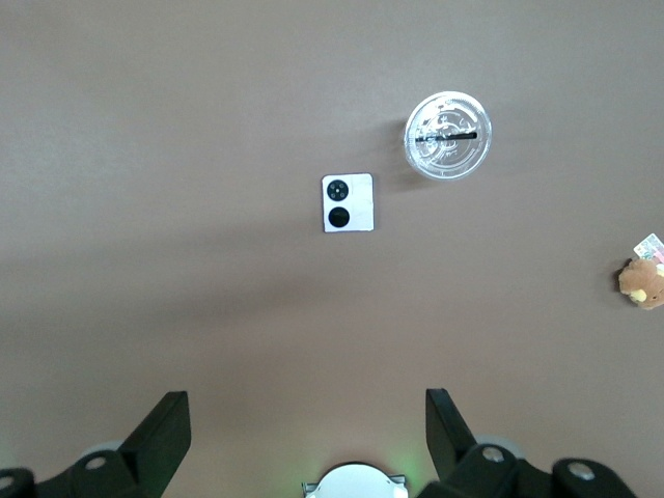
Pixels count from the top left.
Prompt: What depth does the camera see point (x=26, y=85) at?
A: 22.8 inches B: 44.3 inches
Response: A

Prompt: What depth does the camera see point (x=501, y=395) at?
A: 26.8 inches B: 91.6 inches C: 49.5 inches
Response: A

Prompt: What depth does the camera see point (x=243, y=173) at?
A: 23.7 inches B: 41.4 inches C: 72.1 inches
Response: A

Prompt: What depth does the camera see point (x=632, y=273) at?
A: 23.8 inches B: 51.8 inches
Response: A

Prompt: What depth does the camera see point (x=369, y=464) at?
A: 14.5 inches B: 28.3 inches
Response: B

